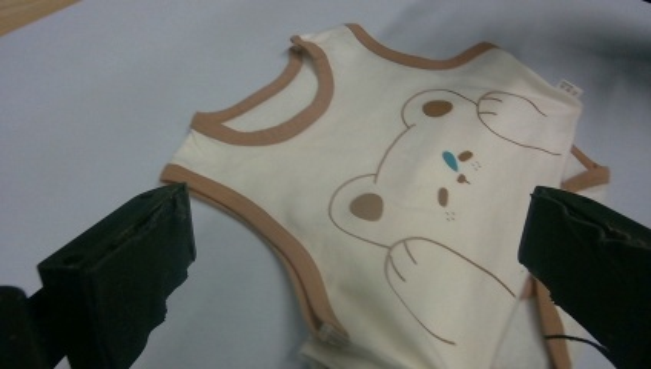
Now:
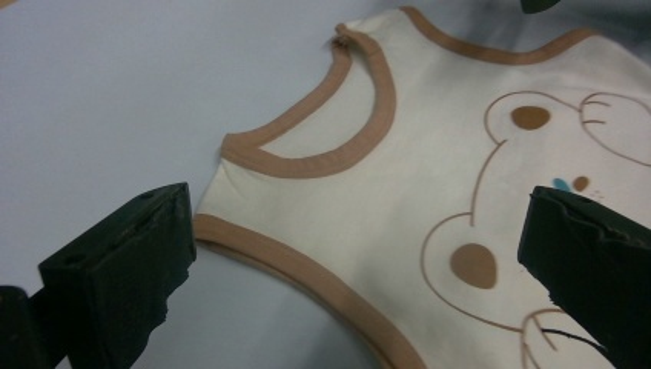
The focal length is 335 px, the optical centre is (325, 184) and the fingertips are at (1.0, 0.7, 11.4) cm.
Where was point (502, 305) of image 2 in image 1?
[381, 231]
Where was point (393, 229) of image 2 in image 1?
[313, 182]
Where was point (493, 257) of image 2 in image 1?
[383, 202]
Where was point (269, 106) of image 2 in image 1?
[233, 95]
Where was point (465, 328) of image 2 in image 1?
[349, 244]
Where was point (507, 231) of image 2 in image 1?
[399, 187]
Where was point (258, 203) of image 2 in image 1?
[215, 160]
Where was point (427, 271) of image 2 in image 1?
[332, 209]
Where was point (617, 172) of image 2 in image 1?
[497, 150]
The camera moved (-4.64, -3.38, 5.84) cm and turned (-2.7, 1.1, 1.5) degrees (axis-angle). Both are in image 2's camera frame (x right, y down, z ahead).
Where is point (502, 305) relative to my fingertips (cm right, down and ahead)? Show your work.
Same point in image 1: (381, 231)
Lens distortion: small
Corrected for the turn = (381, 231) rotated by (2.7, -1.1, -1.5) degrees = (375, 213)
Parallax in x = 375 - 502 = -127 px
Pixels from centre = 375 - 325 = 50 px
Depth = (focal length * move right - pixels from centre * move ahead) / parallax = (335 * (-4.64) - 50 * 5.84) / (-127) = (-1554.4 - 292) / (-127) = -1846.4 / (-127) = 14.5 cm
Right of the camera ~ 7.8 cm
Down from the camera ~ 5.3 cm
Offset = (right, down, depth) - fingertips = (7.8, 5.3, 14.5) - (1.0, 0.7, 11.4) = (6.8, 4.6, 3.1) cm
Is that point where the fingertips would close? no
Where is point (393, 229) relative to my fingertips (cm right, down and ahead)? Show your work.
Same point in image 1: (313, 182)
Lens distortion: small
Corrected for the turn = (313, 182) rotated by (2.7, -1.1, -1.5) degrees = (306, 167)
Parallax in x = 306 - 393 = -87 px
Pixels from centre = 306 - 325 = -19 px
Depth = (focal length * move right - pixels from centre * move ahead) / parallax = (335 * (-4.64) - (-19) * 5.84) / (-87) = (-1554.4 - (-110.96)) / (-87) = -1443.44 / (-87) = 16.6 cm
Right of the camera = (x - centre x) * depth / focal length = (393 - 325) * 16.6 / 335 = 3.4 cm
Down from the camera = (y - centre y) * depth / focal length = (229 - 184) * 16.6 / 335 = 2.2 cm
Offset = (right, down, depth) - fingertips = (3.4, 2.2, 16.6) - (1.0, 0.7, 11.4) = (2.4, 1.5, 5.2) cm
Is that point where the fingertips would close? no
